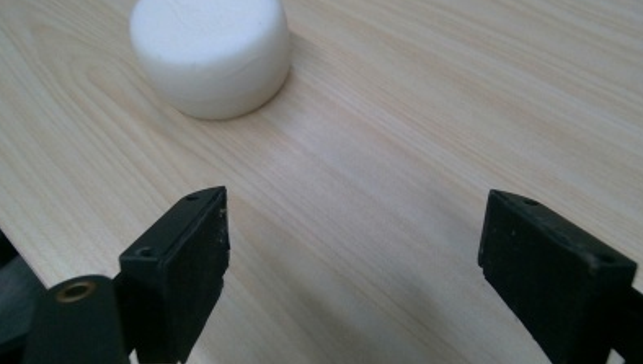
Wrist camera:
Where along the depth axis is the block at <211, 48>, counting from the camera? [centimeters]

Approximately 13.4 centimeters.

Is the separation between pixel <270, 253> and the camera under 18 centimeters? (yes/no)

Yes

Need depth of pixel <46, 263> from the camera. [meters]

I'd estimate 0.133 meters.

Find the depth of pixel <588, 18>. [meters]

Pixel <588, 18> sits about 0.190 meters away.

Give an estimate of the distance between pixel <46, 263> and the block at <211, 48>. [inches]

It's about 4.0 inches.

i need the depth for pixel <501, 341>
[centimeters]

Depth: 12.0 centimeters.

